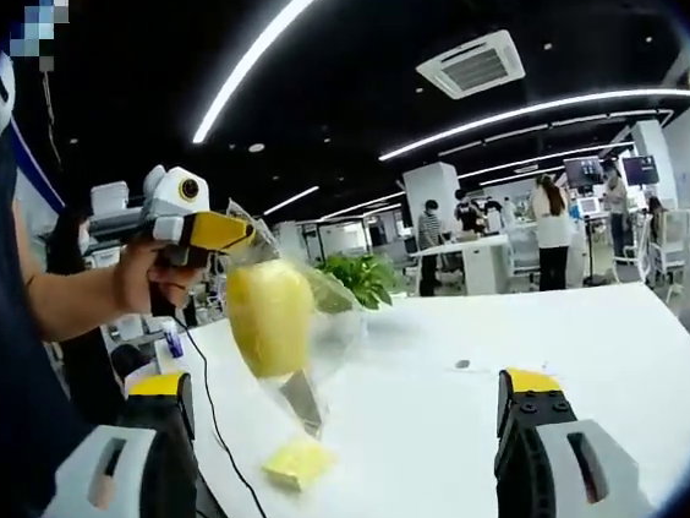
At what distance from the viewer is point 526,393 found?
0.230 feet

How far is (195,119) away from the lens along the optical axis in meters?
2.161

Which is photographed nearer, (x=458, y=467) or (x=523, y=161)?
(x=458, y=467)

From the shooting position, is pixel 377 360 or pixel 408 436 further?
pixel 377 360

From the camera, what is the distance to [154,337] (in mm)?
1680

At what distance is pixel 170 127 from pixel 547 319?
3427 mm

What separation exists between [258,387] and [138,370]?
102.4 cm

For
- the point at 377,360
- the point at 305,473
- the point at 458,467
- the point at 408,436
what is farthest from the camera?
the point at 377,360

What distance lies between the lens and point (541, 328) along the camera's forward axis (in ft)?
1.886

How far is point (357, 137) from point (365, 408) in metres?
3.761

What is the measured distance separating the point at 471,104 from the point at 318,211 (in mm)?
4014

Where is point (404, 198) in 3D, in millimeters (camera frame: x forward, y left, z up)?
(5974, -1423, 1443)

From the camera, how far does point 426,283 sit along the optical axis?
12.643 feet

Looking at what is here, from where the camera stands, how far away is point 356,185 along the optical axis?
5.821m

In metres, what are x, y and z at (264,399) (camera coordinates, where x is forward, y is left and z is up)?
(0.583, 0.211, -0.370)

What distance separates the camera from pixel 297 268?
153 millimetres

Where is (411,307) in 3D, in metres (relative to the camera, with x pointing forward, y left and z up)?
(1.127, -0.302, -0.221)

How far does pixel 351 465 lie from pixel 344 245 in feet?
18.425

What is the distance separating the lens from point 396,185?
600.5 centimetres

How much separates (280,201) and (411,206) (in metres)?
3.057

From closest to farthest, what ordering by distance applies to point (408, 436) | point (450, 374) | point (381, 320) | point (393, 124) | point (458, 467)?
1. point (458, 467)
2. point (408, 436)
3. point (450, 374)
4. point (381, 320)
5. point (393, 124)

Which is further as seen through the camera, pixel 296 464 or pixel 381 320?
pixel 381 320

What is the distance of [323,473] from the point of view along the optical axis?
1.029 feet
